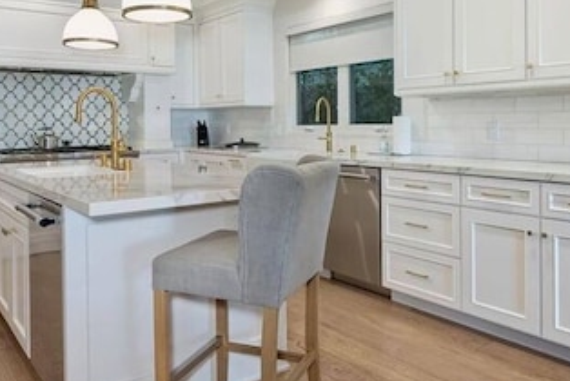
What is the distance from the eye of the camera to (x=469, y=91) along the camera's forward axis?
3174 millimetres

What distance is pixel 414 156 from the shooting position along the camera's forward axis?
3.65m

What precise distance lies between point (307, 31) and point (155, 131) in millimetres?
1959

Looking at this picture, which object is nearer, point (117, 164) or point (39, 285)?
point (39, 285)

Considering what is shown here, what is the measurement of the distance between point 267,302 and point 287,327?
143 centimetres

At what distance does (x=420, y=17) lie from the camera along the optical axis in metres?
3.33

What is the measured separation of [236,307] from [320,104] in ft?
9.01

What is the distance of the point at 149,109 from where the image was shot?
18.6 ft

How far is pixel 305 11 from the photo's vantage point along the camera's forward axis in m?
4.83

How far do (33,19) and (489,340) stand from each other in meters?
4.39

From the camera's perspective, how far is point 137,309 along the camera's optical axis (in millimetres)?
2113

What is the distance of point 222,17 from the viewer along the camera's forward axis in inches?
210

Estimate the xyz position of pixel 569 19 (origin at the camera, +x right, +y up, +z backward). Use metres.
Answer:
(1.43, 0.86, -2.60)

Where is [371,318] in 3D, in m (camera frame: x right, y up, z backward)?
(0.50, -0.73, -3.25)

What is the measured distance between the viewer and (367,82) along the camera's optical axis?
4380 millimetres

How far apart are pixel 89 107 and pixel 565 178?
4.61m

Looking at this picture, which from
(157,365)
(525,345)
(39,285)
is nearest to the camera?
(157,365)

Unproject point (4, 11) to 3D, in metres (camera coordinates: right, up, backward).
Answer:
(-2.38, 1.53, -4.59)

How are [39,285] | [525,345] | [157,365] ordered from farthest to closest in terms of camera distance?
[525,345], [39,285], [157,365]

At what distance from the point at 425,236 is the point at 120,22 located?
12.2ft

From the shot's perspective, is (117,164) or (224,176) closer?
(224,176)

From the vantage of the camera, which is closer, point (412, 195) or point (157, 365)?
point (157, 365)

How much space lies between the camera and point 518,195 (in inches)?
104
